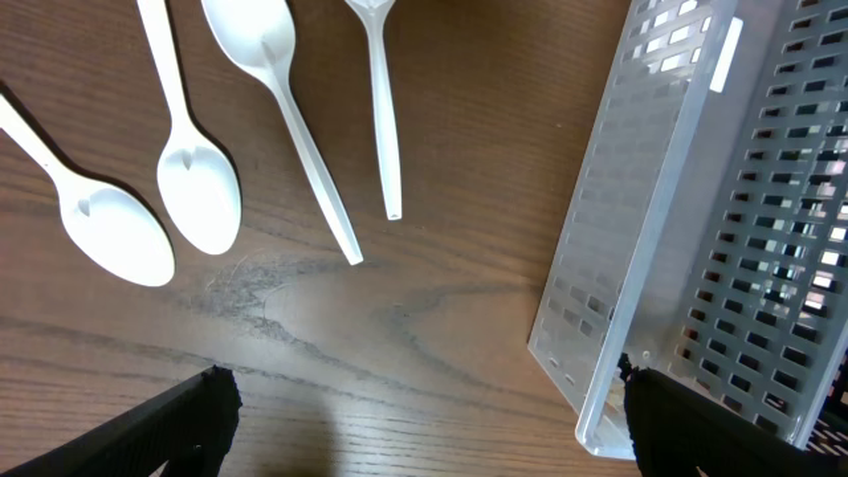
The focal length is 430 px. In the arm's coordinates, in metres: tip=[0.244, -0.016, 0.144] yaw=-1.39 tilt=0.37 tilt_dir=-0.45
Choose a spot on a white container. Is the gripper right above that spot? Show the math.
White container: pixel (698, 277)
Spot straight below the gripper: (363, 254)
Error right in the image ≈ 0.224 m
Error up in the image ≈ -0.021 m
Image right, in the arm's axes = (cos(yaw), sin(yaw)) = (cos(-1.39), sin(-1.39)) = (0.180, -0.984)
Image up, in the arm's axes = (-sin(yaw), cos(yaw)) = (0.984, 0.180)
Move = error right * image right + error up * image up = 0.224 * (0.180, -0.984) + (-0.021) * (0.984, 0.180) = (0.020, -0.224) m
Target = tip + move = (0.244, -0.016) + (0.020, -0.224) = (0.264, -0.240) m
Length of the move = sqrt(0.020^2 + (-0.224)^2) = 0.225 m
Lined up (within 0.02 m)? 0.225 >= 0.02, so no
